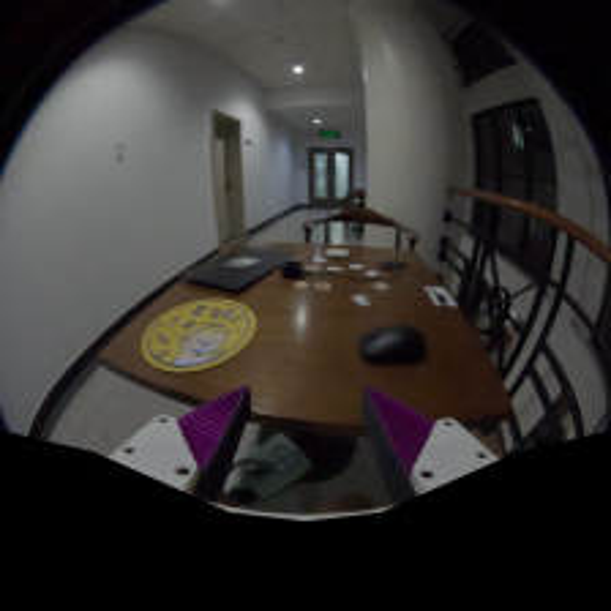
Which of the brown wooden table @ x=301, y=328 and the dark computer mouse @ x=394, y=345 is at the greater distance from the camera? Looks like the brown wooden table.
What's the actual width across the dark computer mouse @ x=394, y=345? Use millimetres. 57 mm wide.
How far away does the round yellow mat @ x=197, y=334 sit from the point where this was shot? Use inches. That's 15.3 in.
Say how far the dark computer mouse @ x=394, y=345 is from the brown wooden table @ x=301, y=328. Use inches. roughly 6.3 in
